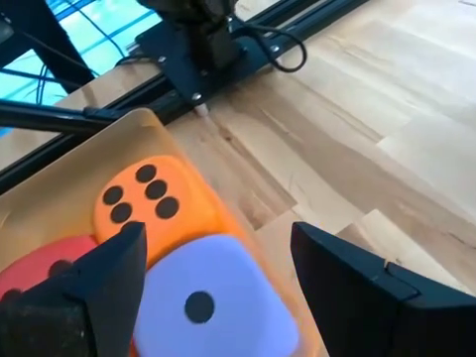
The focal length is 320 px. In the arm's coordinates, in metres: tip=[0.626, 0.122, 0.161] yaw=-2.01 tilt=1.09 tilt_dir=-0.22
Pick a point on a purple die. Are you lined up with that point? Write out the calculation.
Purple die: at (213, 298)
Spot straight below the gripper: (272, 297)
Error right in the image ≈ -0.029 m
Error up in the image ≈ 0.002 m
Image right, in the arm's axes = (cos(yaw), sin(yaw)) = (cos(-2.01), sin(-2.01)) = (-0.425, -0.905)
Image up, in the arm's axes = (-sin(yaw), cos(yaw)) = (0.905, -0.425)
Move = error right × image right + error up × image up = -0.029 × (-0.425, -0.905) + 0.002 × (0.905, -0.425) = (0.014, 0.025) m
Goal = tip + move = (0.626, 0.122) + (0.014, 0.025) = (0.640, 0.147) m
Length of the move = √(0.014² + 0.025²) = 0.029 m
Lined up (within 0.02 m)? 0.029 ≥ 0.02, so no
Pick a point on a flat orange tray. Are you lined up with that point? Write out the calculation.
Flat orange tray: at (21, 212)
Spot straight below the gripper: (272, 297)
Error right in the image ≈ -0.236 m
Error up in the image ≈ 0.118 m
Image right, in the arm's axes = (cos(yaw), sin(yaw)) = (cos(-2.01), sin(-2.01)) = (-0.425, -0.905)
Image up, in the arm's axes = (-sin(yaw), cos(yaw)) = (0.905, -0.425)
Move = error right × image right + error up × image up = -0.236 × (-0.425, -0.905) + 0.118 × (0.905, -0.425) = (0.207, 0.163) m
Goal = tip + move = (0.626, 0.122) + (0.207, 0.163) = (0.833, 0.285) m
Length of the move = √(0.207² + 0.163²) = 0.263 m
Lined up (within 0.02 m)? 0.263 ≥ 0.02, so no
